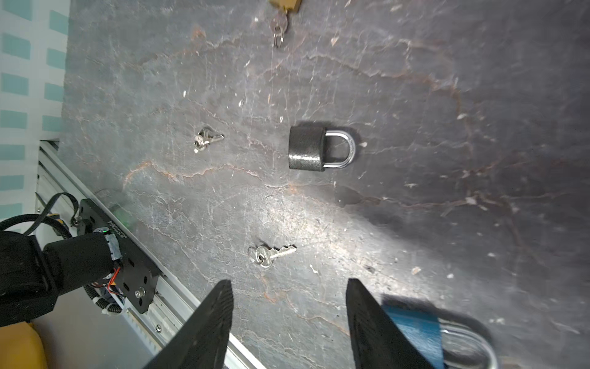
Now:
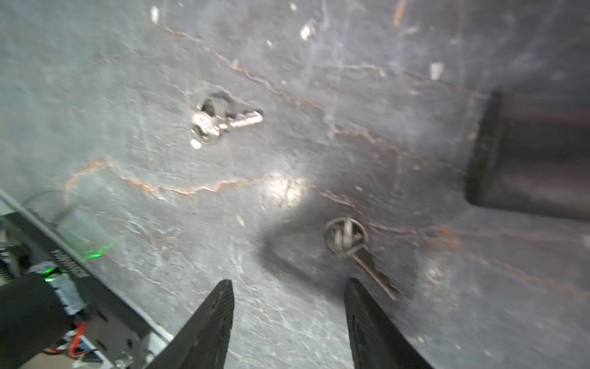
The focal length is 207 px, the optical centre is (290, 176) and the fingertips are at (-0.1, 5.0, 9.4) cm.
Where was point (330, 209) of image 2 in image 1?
[250, 179]
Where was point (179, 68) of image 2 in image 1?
[192, 116]
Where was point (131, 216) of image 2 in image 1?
[159, 193]
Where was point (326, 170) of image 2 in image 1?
[248, 160]
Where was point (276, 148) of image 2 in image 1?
[229, 151]
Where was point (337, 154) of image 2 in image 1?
[251, 153]
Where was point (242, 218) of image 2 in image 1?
[214, 188]
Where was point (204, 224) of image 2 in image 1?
[196, 193]
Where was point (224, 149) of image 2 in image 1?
[208, 153]
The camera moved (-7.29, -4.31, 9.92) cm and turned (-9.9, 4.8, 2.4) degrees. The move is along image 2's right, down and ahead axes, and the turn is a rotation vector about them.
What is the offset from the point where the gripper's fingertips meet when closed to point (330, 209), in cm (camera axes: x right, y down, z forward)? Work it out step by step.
Same point in image 1: (250, 179)
Lens distortion: small
With the camera's turn undone = (250, 179) rotated by (9.9, -4.8, -2.4) degrees = (230, 145)
Parallax in x = 230 - 330 = -100 px
Pixels from centre = 230 - 290 = -60 px
Depth = (focal length · move right - pixels from centre · move ahead) / parallax = (207 · (-7.29) - (-60) · 9.92) / (-100) = (-1509.03 - (-595.2)) / (-100) = -913.83 / (-100) = 9.1 cm
Right of the camera = (x - centre x) · depth / focal length = (330 - 290) · 9.1 / 207 = 1.8 cm
Down from the camera = (y - centre y) · depth / focal length = (209 - 176) · 9.1 / 207 = 1.5 cm
Offset = (right, down, depth) - fingertips = (1.8, 1.5, 9.1) - (-0.1, 5.0, 9.4) = (1.9, -3.5, -0.3) cm
Between the fingers? no
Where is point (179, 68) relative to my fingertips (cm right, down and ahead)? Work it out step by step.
Same point in image 1: (192, 116)
Lens distortion: small, but non-square pixels can throw off triangulation
Depth ≈ 10.4 cm
Right of the camera ≈ -5.6 cm
Down from the camera ≈ -5.1 cm
Offset = (right, down, depth) - fingertips = (-5.6, -5.1, 10.4) - (-0.1, 5.0, 9.4) = (-5.5, -10.1, 1.0) cm
Between the fingers? no
